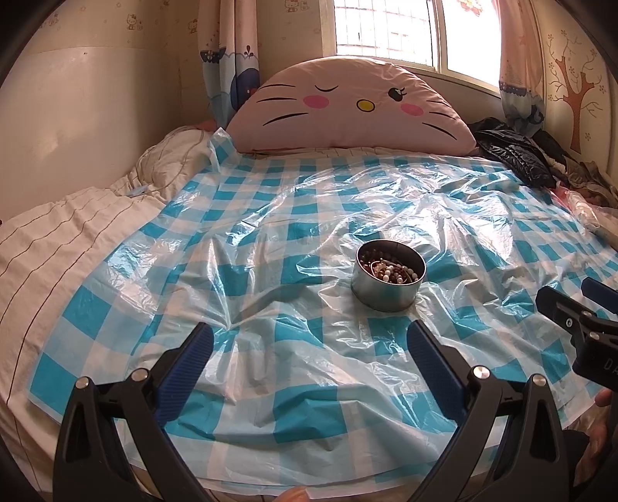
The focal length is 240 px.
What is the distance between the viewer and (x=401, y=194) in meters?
0.551

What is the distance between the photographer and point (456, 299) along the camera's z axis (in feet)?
0.936

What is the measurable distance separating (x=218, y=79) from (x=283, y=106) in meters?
0.310

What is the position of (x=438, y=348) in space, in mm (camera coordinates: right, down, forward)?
(51, 35, 79)

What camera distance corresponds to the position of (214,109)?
0.793 metres

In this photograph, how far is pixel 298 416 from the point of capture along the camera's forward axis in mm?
153

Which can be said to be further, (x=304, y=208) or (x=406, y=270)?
(x=304, y=208)

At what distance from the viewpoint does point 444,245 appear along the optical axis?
36.0 centimetres

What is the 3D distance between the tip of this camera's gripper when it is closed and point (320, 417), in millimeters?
87

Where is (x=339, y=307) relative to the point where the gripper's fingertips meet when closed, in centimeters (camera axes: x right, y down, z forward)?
(3.6, 2.6, 15.6)

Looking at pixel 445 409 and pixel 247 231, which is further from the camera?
pixel 247 231

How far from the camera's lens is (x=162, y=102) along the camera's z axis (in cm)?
77.4

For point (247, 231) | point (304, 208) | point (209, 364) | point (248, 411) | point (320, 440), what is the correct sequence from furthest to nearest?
1. point (304, 208)
2. point (247, 231)
3. point (209, 364)
4. point (248, 411)
5. point (320, 440)

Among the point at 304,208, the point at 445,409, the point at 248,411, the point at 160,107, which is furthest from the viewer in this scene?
the point at 160,107

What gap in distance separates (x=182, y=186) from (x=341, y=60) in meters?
0.819

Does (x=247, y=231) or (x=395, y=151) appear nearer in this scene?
(x=247, y=231)

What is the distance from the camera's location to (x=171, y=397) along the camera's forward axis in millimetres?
62

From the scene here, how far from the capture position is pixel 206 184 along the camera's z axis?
576mm

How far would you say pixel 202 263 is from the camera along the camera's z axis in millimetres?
350

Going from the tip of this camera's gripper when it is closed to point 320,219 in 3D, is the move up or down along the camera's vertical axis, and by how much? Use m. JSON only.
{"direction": "up", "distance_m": 0.112}

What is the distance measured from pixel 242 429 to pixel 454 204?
2.125 ft

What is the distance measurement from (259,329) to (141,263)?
0.222 metres

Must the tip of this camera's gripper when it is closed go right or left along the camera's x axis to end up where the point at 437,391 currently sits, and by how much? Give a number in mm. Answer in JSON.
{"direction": "right", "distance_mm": 49}

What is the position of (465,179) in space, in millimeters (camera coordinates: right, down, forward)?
(501, -256, 617)

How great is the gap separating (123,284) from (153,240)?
0.122 m

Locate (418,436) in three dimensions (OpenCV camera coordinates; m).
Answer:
(0.080, 0.131, 0.124)

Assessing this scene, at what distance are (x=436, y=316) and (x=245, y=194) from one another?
0.538m
